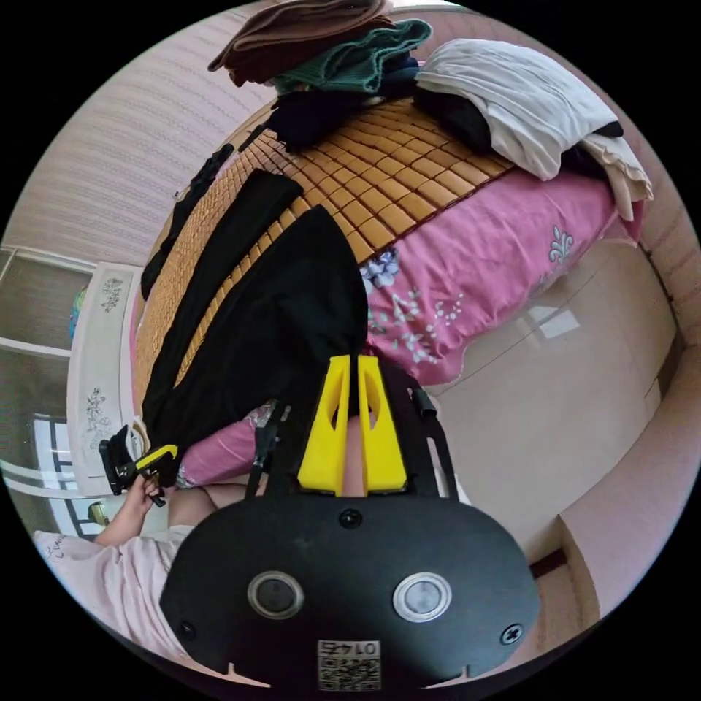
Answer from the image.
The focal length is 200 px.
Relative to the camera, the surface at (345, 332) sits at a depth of 18.5 cm.
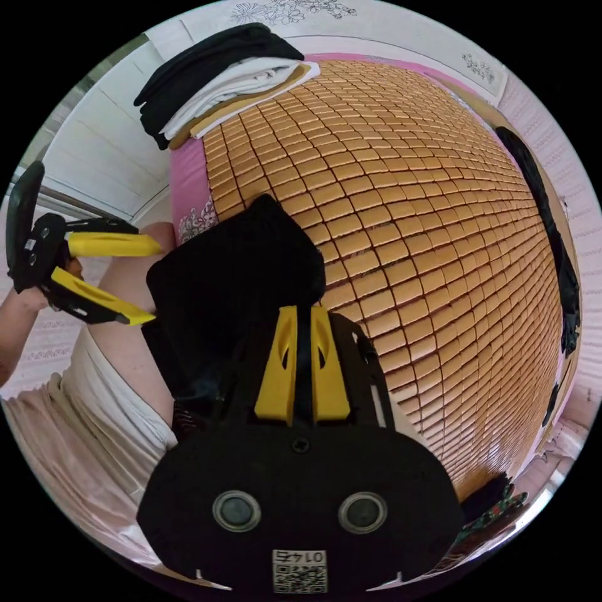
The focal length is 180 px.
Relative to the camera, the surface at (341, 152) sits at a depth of 19.2 cm.
